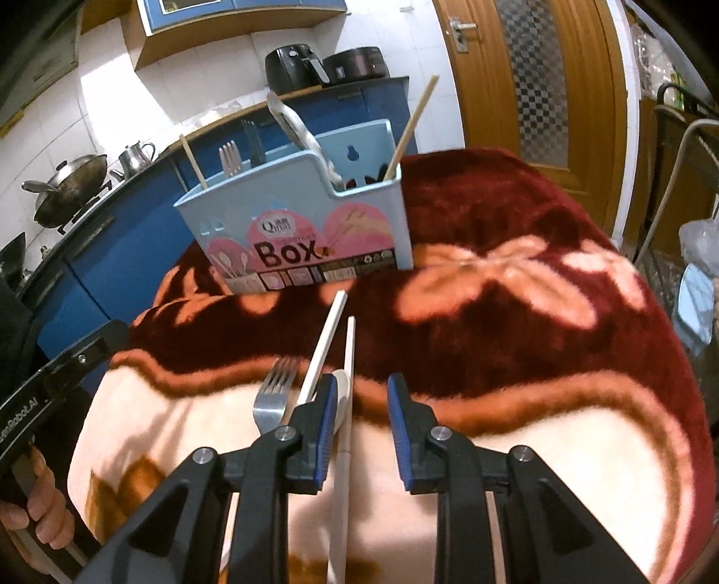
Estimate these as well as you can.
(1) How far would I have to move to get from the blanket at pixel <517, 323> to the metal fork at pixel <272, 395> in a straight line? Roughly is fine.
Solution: 157 mm
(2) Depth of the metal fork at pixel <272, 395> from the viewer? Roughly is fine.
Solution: About 157 mm from the camera.
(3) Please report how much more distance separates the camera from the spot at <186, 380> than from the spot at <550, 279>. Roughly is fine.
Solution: It's 27 mm deeper.
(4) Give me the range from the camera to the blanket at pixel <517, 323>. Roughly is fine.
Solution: It's 150 mm away.
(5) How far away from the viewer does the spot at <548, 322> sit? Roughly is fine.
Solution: Estimated at 142 mm.
